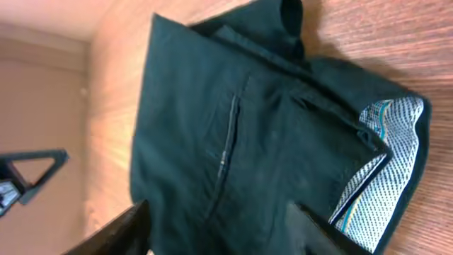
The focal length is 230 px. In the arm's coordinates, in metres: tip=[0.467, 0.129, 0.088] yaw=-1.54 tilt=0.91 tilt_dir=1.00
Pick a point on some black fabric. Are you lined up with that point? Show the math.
Black fabric: at (253, 142)
Where the gripper would land if lowered vertically: (322, 180)
Offset right in the image ≈ -0.061 m
Offset up in the image ≈ 0.025 m
Image right, in the arm's axes = (cos(yaw), sin(yaw)) = (cos(-1.54), sin(-1.54)) = (0.031, -1.000)
Image up, in the arm's axes = (-sin(yaw), cos(yaw)) = (1.000, 0.031)
Move = offset right × image right + offset up × image up = -0.061 × (0.031, -1.000) + 0.025 × (1.000, 0.031) = (0.023, 0.062) m
Target = tip + move = (0.467, 0.129) + (0.023, 0.062) = (0.490, 0.191) m
Distance to move = √(0.023² + 0.062²) = 0.066 m
Lined up (within 0.02 m)? 0.066 ≥ 0.02, so no
